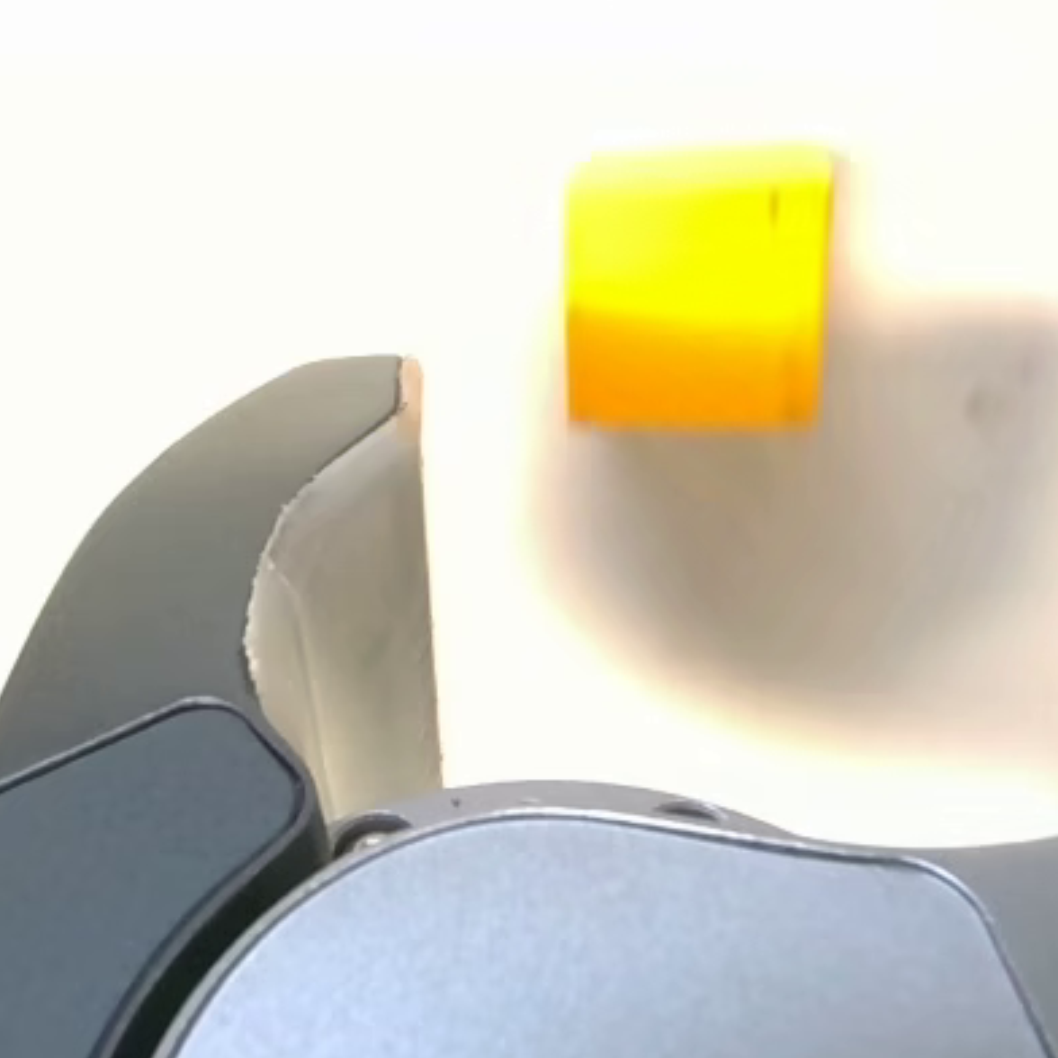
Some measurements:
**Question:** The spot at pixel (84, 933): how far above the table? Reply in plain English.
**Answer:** Relative to the table, the height of the spot at pixel (84, 933) is 16.6 cm.

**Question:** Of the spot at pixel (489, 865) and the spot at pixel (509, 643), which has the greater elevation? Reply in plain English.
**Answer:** Of the spot at pixel (489, 865) and the spot at pixel (509, 643), the spot at pixel (489, 865) is higher.

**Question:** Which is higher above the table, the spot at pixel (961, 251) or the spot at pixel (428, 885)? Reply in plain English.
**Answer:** Of the spot at pixel (961, 251) and the spot at pixel (428, 885), the spot at pixel (428, 885) is higher.

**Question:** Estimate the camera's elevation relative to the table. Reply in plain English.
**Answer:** The lens's height over the table is 20.5 cm.

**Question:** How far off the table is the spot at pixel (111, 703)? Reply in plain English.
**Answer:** The spot at pixel (111, 703) is 15.0 cm above the table.

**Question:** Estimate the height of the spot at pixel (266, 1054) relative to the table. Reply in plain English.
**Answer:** Measured up from the table, the spot at pixel (266, 1054) is at 17.3 cm.

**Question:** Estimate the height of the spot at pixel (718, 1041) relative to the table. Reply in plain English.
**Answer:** The spot at pixel (718, 1041) is 16.9 cm above the table.

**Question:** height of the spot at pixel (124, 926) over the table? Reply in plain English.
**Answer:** Measured up from the table, the spot at pixel (124, 926) is at 16.5 cm.

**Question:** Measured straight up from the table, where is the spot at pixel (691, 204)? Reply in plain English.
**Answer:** Relative to the table, the height of the spot at pixel (691, 204) is 3.6 cm.

